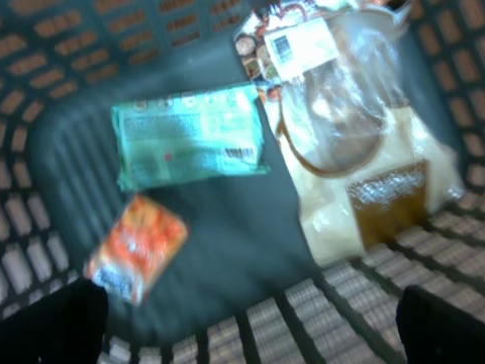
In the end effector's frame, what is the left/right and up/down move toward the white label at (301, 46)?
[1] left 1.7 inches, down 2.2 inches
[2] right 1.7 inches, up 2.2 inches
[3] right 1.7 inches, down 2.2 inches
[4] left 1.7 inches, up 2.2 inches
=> 2
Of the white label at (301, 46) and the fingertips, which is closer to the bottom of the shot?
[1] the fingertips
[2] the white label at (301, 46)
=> 1
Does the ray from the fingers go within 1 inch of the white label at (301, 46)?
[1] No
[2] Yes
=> 1
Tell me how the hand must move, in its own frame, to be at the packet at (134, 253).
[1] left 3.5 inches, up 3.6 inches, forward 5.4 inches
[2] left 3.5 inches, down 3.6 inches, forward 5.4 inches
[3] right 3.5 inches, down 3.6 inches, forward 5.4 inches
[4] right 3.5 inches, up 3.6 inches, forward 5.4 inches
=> 2
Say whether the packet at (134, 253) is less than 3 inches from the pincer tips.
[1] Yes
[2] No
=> 2
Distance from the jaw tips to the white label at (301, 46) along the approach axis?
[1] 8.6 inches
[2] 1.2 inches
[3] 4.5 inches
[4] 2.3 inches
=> 1
